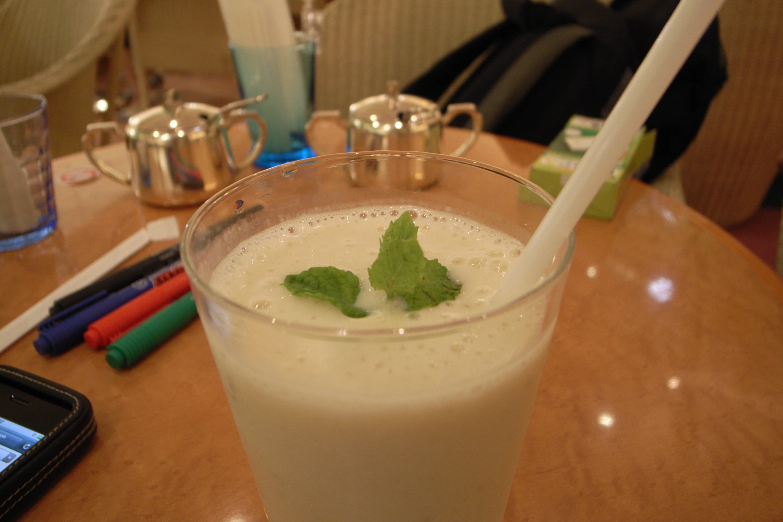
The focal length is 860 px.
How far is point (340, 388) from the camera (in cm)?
30.0
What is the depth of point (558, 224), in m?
0.316
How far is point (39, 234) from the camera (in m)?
0.535
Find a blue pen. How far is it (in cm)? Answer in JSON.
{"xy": [91, 313], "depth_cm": 45.0}
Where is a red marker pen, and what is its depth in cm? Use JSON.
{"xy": [137, 310], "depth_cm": 45.4}
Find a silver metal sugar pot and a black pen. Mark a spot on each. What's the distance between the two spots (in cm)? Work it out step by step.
Silver metal sugar pot: at (180, 149), depth ≈ 56.0 cm
Black pen: at (118, 278), depth ≈ 47.6 cm
Offset in the image plane ≈ 8.4 cm
Depth offset = 56.0 − 47.6 = 8.4 cm
Distance = √(offset in the image plane² + depth offset²) = √(8.4² + 8.4²) = 11.9 cm
